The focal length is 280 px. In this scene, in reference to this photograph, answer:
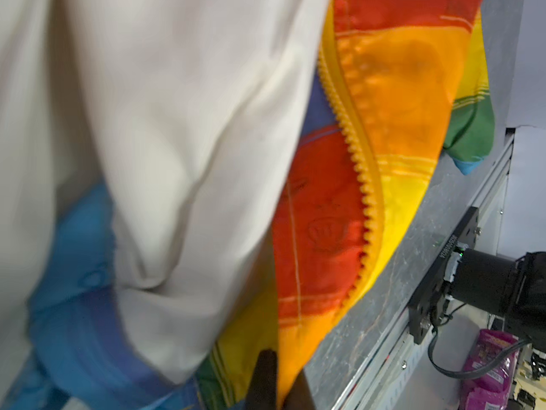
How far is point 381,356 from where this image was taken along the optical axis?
0.279 m

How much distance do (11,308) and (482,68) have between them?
29.4 centimetres

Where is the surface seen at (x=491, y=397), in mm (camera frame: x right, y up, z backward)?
(437, -360, -574)

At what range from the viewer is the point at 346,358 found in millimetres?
229

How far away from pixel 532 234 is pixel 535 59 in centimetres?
32.9

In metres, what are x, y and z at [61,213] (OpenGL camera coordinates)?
(-0.055, -0.002, -0.073)

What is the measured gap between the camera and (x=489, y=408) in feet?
1.925

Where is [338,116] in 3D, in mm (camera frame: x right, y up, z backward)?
(20, 25, -87)

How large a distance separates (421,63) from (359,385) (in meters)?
0.256

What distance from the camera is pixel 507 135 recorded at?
0.497 m

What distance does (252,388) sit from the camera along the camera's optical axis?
2.81 inches

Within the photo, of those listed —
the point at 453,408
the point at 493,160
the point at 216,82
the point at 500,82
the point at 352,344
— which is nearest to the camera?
the point at 216,82

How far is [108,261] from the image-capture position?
0.079 m

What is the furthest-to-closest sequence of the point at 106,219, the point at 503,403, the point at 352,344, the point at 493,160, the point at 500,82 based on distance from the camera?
the point at 503,403 > the point at 493,160 > the point at 500,82 > the point at 352,344 > the point at 106,219

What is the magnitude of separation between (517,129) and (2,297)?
684 millimetres

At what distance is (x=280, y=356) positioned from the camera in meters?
0.075

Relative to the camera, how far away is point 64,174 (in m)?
0.071

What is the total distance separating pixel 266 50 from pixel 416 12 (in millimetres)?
69

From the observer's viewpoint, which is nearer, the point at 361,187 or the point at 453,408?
the point at 361,187

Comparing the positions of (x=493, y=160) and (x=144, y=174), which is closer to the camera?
(x=144, y=174)

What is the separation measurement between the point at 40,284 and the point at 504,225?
2.514 ft

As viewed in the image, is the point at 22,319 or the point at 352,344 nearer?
the point at 22,319

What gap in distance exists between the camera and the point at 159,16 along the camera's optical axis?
0.167ft
